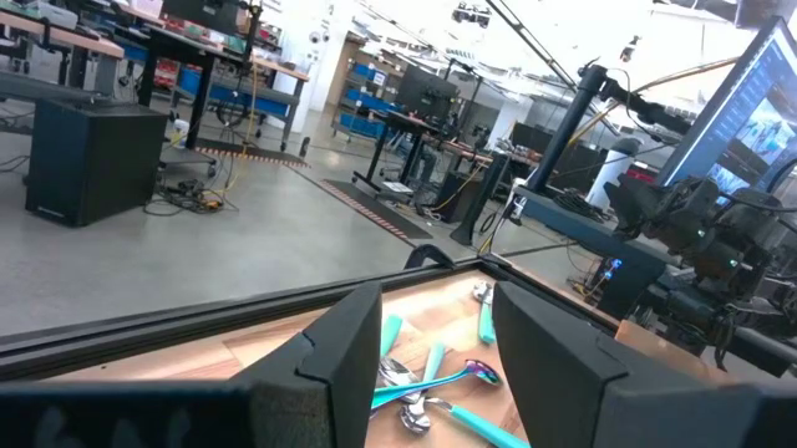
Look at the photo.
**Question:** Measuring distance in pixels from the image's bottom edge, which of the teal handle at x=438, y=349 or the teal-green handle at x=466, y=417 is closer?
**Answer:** the teal-green handle

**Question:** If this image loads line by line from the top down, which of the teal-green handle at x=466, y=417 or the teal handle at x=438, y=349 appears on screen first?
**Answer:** the teal handle

